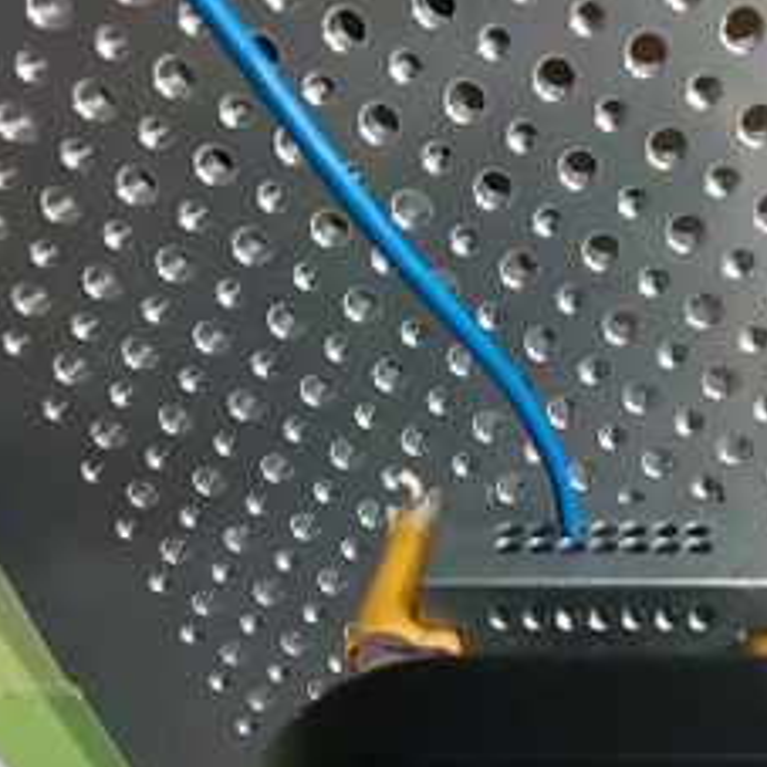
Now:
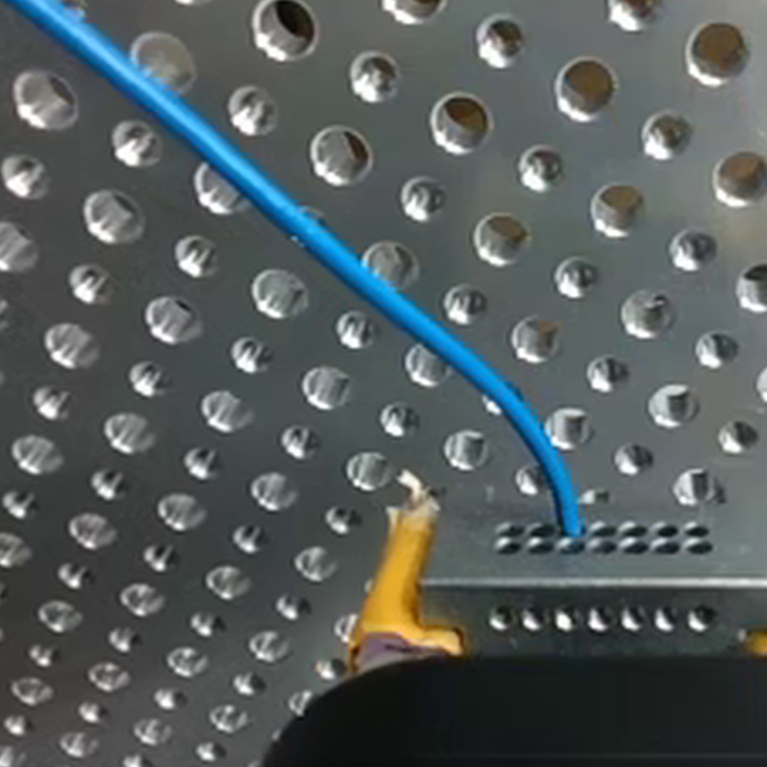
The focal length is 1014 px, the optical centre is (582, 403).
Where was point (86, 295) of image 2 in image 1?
[458, 471]
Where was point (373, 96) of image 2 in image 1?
[668, 364]
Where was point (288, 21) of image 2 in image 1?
[621, 320]
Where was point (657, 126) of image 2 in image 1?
out of view
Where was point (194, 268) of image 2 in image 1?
[533, 458]
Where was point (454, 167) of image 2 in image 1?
[712, 405]
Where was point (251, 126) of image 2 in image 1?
[588, 378]
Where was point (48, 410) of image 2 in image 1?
hidden
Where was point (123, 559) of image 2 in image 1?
hidden
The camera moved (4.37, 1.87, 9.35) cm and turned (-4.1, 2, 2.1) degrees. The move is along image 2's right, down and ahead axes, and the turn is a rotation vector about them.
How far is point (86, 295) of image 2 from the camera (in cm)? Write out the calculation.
Match in image 1: (458, 471)
Lens distortion: small
Corrected for the turn = (458, 471) rotated by (4.1, -2, -2.1) degrees = (423, 404)
Parallax in x = 423 - 86 = 337 px
Pixels from centre = 423 - 582 = -159 px
Depth = (focal length * move right - pixels from centre * move ahead) / parallax = (1014 * 4.37 - (-159) * 9.35) / 337 = (4431.18 - (-1486.65)) / 337 = 5917.83 / 337 = 17.6 cm
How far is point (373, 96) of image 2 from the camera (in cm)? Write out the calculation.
Match in image 1: (668, 364)
Lens distortion: small
Corrected for the turn = (668, 364) rotated by (4.1, -2, -2.1) degrees = (630, 289)
Parallax in x = 630 - 373 = 257 px
Pixels from centre = 630 - 582 = 48 px
Depth = (focal length * move right - pixels from centre * move ahead) / parallax = (1014 * 4.37 - 48 * 9.35) / 257 = (4431.18 - 448.8) / 257 = 3982.38 / 257 = 15.5 cm
